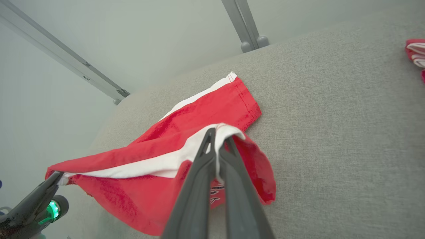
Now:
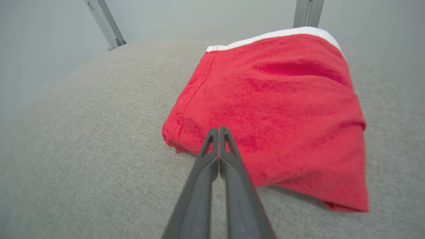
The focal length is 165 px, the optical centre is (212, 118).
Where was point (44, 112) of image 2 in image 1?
hidden
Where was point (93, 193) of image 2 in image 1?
[112, 217]
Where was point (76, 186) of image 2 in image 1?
[104, 216]
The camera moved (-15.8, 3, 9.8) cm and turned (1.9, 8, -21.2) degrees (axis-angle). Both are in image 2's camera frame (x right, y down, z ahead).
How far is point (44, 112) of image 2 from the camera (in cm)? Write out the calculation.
Same point in image 1: hidden, so can't triangulate
Estimated depth ≈ 28.9 cm
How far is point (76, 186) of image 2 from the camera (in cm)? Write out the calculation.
Same point in image 1: (104, 216)
Lens distortion: small
Without the rotation = (104, 216) rotated by (-1.9, -8, 21.2) degrees = (30, 179)
Disparity in x = 30 - 76 = -46 px
Pixels from centre = 30 - 212 = -182 px
Depth = (focal length · move right - pixels from centre · move ahead) / disparity = (165 · (-15.8) - (-182) · 9.8) / (-46) = (-2607 - (-1783.6)) / (-46) = -823.4 / (-46) = 17.9 cm
